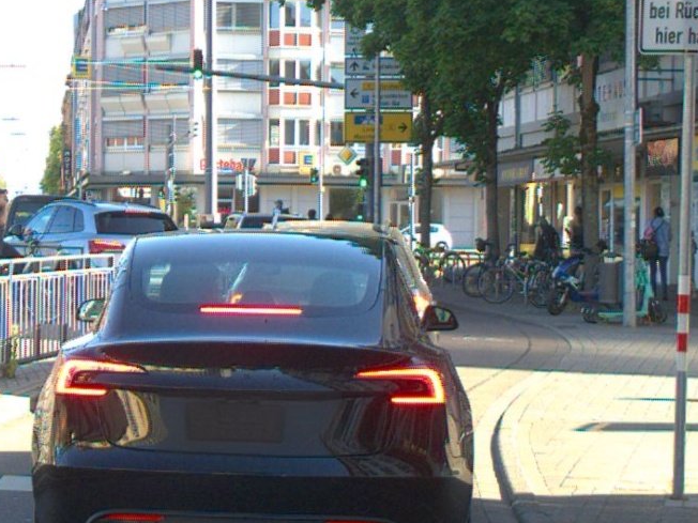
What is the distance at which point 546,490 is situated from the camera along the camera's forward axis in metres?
9.92

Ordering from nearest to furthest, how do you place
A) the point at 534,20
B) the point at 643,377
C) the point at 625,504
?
the point at 625,504 → the point at 643,377 → the point at 534,20

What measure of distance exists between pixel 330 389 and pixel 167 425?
24.9 inches

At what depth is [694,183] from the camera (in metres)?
39.5

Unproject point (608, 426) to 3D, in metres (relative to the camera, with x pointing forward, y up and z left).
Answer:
(13.12, -1.16, -1.90)

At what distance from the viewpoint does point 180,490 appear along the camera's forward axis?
6.64 m

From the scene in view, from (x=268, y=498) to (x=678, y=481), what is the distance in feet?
13.8

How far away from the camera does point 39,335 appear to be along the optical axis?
14904 mm

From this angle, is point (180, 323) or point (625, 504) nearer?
point (180, 323)

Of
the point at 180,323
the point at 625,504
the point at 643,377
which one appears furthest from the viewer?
the point at 643,377

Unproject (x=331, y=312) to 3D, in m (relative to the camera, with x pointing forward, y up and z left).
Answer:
(6.60, -0.18, 0.07)

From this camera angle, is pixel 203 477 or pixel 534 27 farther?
pixel 534 27

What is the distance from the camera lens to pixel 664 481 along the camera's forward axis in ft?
34.2

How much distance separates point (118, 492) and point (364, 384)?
102 cm

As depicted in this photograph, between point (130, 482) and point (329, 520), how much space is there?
0.76m

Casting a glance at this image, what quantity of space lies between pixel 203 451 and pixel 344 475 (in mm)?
543

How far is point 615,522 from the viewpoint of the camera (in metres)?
9.02

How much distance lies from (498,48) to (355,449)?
28.3 m

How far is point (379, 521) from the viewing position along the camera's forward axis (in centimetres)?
662

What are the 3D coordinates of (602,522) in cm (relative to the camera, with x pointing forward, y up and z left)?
(899, -125, -127)

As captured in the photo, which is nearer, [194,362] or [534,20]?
[194,362]

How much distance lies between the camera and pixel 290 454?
21.7 ft

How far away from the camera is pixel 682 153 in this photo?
1554 inches
